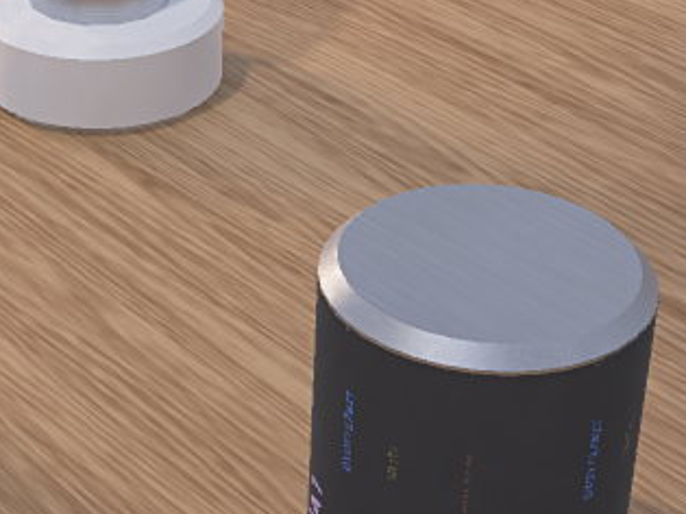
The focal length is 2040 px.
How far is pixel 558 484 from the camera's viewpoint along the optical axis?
17.33 inches

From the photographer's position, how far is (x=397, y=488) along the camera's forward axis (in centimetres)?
44.3

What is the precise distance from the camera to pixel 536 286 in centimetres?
44.1

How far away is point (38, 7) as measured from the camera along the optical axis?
72.2cm

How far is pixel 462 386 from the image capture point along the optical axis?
42.3 centimetres

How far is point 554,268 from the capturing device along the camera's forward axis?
44.8cm

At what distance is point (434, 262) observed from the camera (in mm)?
448
